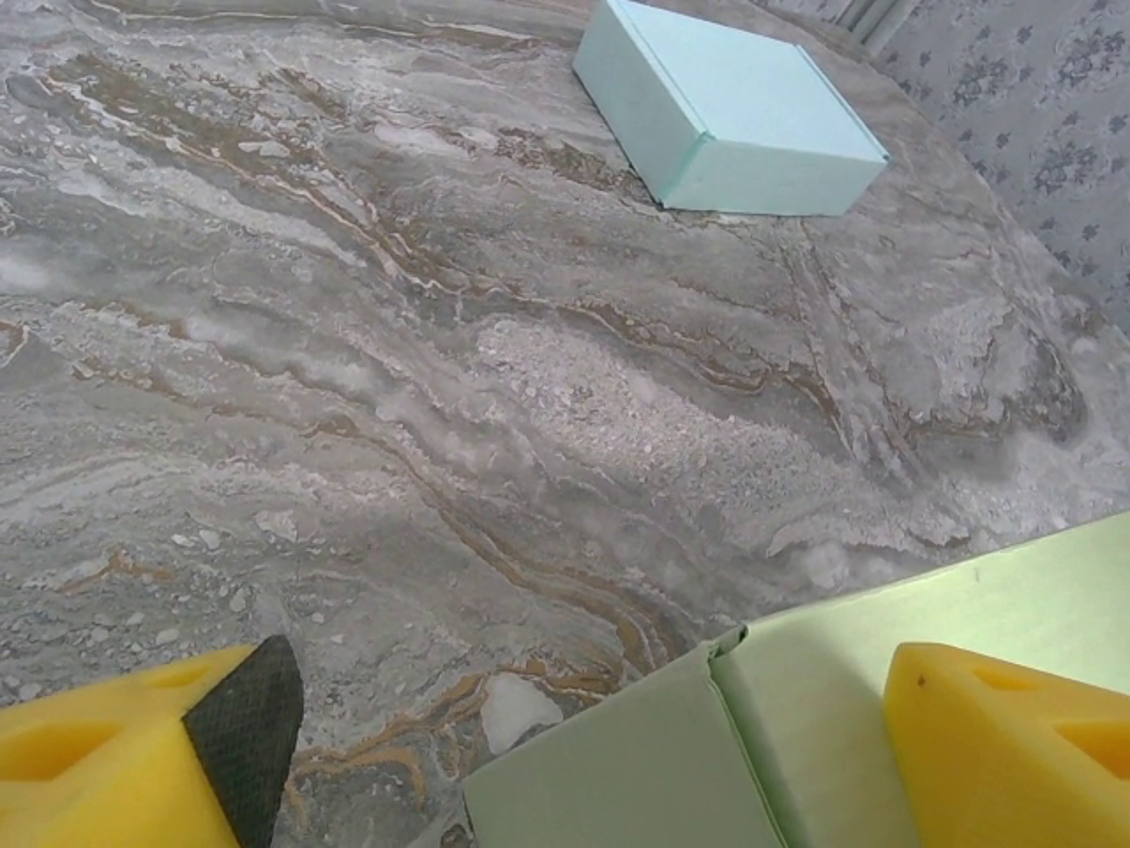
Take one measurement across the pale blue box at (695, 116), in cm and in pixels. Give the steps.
Real size: about 16.9 cm
Opposite edges: (587, 88), (883, 165)
Size in the image = sqrt((883 - 587)^2 + (165 - 88)^2) = 306 px
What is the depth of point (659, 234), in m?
0.321
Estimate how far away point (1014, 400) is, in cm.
38.9
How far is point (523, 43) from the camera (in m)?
0.362
